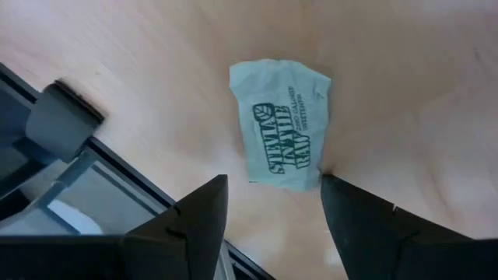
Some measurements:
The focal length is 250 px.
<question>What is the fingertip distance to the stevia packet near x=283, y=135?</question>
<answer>30 millimeters</answer>
